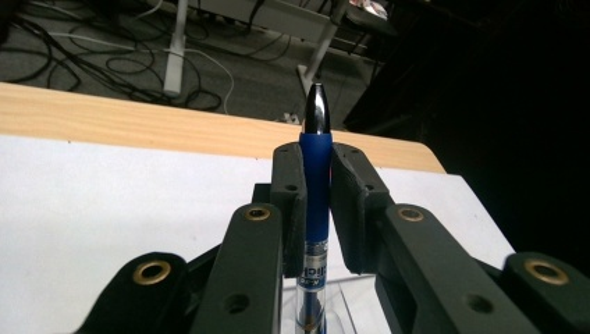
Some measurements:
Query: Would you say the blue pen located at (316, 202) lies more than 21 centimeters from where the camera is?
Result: no
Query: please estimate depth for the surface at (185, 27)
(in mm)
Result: about 1671 millimeters
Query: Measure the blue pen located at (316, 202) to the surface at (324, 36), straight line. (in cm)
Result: about 163.7 centimeters
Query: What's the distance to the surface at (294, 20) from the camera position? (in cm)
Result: about 150.5 centimeters
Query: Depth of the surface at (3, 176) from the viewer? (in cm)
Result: about 25.8 centimeters
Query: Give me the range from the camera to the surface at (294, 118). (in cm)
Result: about 151.0 centimeters
